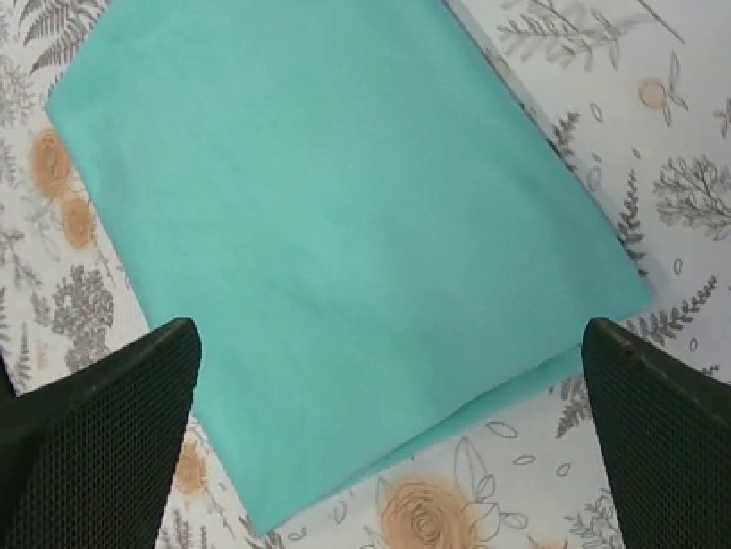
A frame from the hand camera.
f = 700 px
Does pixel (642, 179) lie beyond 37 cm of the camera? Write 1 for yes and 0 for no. 0
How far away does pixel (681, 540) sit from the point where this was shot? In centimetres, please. 9.8 cm
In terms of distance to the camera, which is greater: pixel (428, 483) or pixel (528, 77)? Pixel (428, 483)
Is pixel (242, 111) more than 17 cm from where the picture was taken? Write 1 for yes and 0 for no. 1
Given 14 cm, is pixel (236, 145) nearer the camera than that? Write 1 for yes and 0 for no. 0
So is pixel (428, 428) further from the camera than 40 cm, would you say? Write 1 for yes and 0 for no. 0
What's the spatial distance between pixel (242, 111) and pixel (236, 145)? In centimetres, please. 1.4 cm
